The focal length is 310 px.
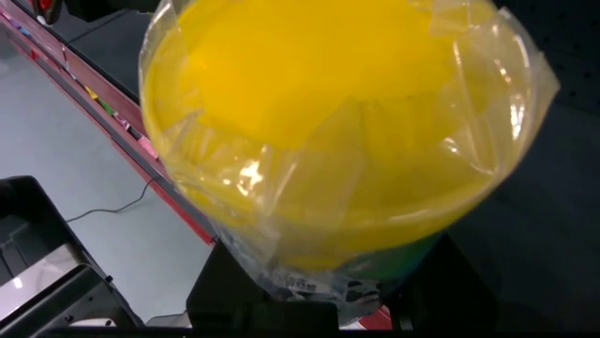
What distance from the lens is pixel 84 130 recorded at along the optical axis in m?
1.624

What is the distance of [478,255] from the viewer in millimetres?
245

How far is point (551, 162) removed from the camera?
286 mm

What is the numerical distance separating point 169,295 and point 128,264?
9.38 inches

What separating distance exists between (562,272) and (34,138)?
2170mm

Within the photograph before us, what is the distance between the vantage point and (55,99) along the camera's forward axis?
5.812ft

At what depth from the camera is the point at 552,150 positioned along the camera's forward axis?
0.295 metres

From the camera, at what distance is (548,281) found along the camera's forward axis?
0.754 ft

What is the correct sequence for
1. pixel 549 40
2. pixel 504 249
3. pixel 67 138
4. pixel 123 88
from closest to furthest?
pixel 504 249 → pixel 549 40 → pixel 123 88 → pixel 67 138

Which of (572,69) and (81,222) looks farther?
(81,222)

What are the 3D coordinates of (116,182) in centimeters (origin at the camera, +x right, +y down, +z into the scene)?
(-86.2, 5.8, 144.3)

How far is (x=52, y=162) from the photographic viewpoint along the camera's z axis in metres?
1.548

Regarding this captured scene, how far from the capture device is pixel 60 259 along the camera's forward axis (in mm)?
454

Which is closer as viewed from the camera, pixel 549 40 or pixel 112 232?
pixel 549 40

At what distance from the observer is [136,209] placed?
4.488ft

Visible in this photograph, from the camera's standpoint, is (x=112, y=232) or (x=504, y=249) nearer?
(x=504, y=249)

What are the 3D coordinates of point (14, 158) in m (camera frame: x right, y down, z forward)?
(-1.488, -0.064, 1.594)

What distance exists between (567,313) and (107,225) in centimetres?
155.0

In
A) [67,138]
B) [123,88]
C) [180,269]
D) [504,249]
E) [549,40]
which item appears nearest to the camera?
[504,249]

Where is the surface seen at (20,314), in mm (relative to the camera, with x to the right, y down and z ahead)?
(-369, 191, 406)

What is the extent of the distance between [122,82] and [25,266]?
1.003 ft

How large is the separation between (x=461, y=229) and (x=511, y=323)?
0.073m

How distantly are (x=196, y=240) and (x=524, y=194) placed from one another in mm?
1181
